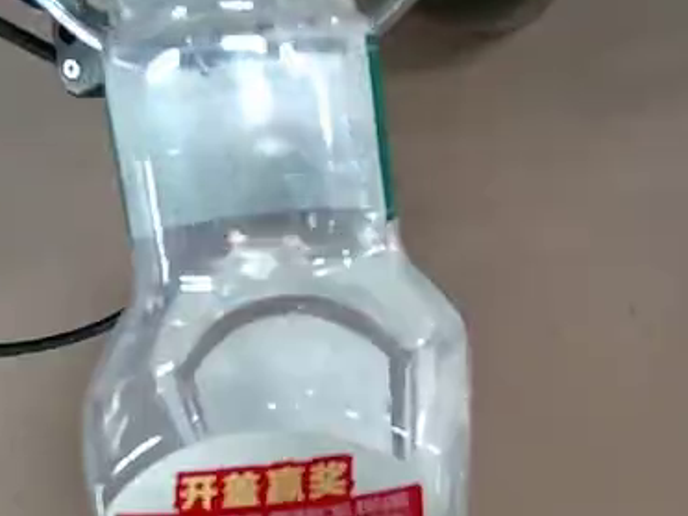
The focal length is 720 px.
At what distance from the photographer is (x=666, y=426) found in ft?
1.663

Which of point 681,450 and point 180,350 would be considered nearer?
point 180,350

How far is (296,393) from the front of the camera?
0.091 metres

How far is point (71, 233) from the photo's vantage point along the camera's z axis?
65.1 cm

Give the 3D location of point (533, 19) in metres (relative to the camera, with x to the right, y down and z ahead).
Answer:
(0.121, -0.151, 0.461)

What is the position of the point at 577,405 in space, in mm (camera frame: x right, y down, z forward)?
(177, 112, 528)

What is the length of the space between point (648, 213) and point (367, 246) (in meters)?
0.428

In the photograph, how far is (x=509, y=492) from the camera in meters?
0.565

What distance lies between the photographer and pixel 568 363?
0.522 metres

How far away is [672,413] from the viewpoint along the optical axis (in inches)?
19.81

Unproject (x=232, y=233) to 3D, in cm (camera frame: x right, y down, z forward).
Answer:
(-1.5, -0.3, 9.8)

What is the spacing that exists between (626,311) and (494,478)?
0.175m

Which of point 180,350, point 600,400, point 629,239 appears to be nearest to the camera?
point 180,350

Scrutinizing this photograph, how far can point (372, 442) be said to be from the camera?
0.090 meters

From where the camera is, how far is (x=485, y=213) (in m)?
0.518

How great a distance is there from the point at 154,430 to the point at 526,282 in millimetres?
455

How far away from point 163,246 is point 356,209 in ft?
0.088

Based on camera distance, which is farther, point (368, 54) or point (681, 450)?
point (681, 450)

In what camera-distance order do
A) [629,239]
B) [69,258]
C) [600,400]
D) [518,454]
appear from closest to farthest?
[629,239] → [600,400] → [518,454] → [69,258]

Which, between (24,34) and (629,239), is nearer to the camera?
(24,34)

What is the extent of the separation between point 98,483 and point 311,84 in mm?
60

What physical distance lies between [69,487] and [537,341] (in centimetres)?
51.6

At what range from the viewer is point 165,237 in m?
0.098
